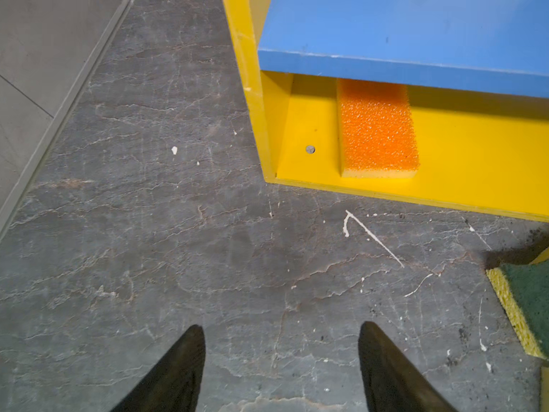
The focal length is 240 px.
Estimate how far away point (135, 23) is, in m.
0.359
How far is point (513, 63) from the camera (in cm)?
11.1
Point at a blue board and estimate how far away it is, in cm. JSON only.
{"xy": [539, 48], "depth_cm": 11.3}
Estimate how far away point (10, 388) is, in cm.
20.0
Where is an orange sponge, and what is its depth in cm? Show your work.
Location: (379, 151)
Edges: (339, 129), (412, 126)
Size in the image = sqrt((412 - 339)^2 + (129 - 126)^2) = 73 px
True size: about 7.1 cm
Depth = focal length * true size / size in the image = 240 * 7.1 / 73 = 23.3 cm
